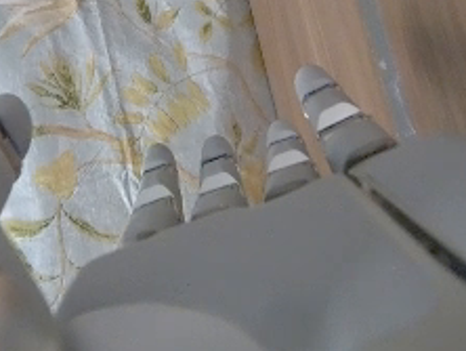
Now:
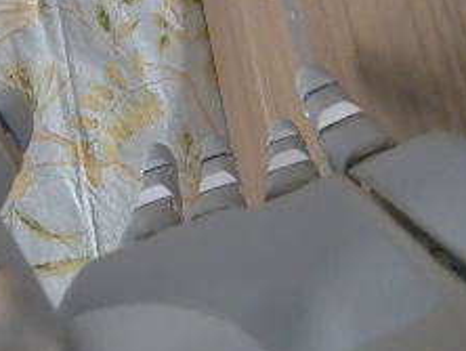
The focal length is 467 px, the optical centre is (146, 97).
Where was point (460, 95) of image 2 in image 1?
out of view
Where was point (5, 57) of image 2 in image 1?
[45, 55]
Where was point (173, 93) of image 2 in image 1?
[219, 83]
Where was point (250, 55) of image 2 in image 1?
[307, 38]
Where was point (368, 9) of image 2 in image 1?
out of view
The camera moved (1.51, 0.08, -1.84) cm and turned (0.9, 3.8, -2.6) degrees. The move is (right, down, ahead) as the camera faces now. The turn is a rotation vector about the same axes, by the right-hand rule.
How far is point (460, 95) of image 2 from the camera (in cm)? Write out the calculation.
In image 1: out of view, so can't triangulate
Depth: about 14.8 cm
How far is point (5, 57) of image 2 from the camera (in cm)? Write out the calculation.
In image 1: (45, 55)
Lens distortion: small
Corrected for the turn = (45, 55) rotated by (-0.9, -3.8, 2.6) degrees = (14, 56)
Shift in x = 14 - 5 = 9 px, too small to triangulate
Depth: about 49.8 cm
